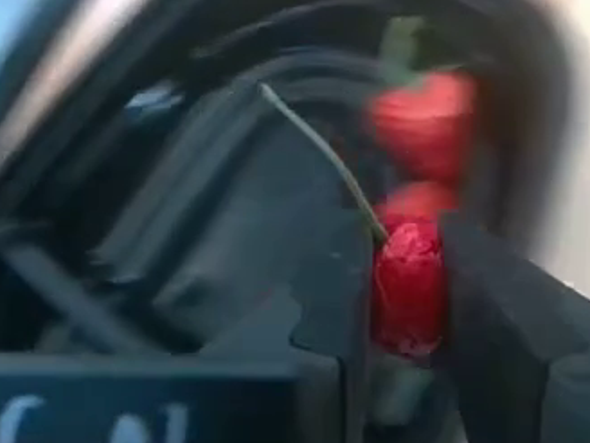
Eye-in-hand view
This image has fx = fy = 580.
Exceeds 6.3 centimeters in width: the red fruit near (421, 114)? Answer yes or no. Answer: No.
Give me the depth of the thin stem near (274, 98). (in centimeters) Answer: Looking through the camera, the thin stem near (274, 98) is about 23.1 centimeters away.
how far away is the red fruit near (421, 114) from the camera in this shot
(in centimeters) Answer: The estimated depth of the red fruit near (421, 114) from the camera is 19.0 centimeters.
